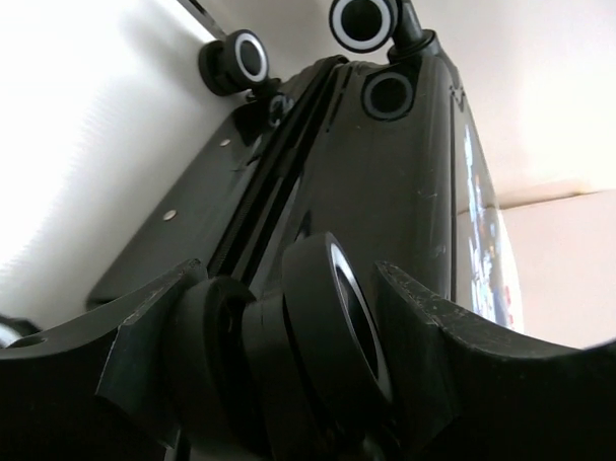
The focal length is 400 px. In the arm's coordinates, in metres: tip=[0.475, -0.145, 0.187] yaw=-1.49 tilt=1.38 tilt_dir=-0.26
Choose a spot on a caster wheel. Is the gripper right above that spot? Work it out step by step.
Caster wheel: at (364, 7)
Spot straight below the gripper: (35, 294)
Error right in the picture ≈ 0.113 m
Error up in the picture ≈ 0.222 m
Picture right, in the arm's axes = (cos(yaw), sin(yaw)) = (cos(-1.49), sin(-1.49)) = (0.081, -0.997)
Picture up, in the arm's axes = (-sin(yaw), cos(yaw)) = (0.997, 0.081)
Move = error right * picture right + error up * picture up = 0.113 * (0.081, -0.997) + 0.222 * (0.997, 0.081) = (0.230, -0.095) m
Goal = tip + move = (0.475, -0.145) + (0.230, -0.095) = (0.705, -0.240) m
Distance to move = sqrt(0.230^2 + (-0.095)^2) = 0.249 m
Lined up (within 0.02 m)? 0.249 >= 0.02, so no
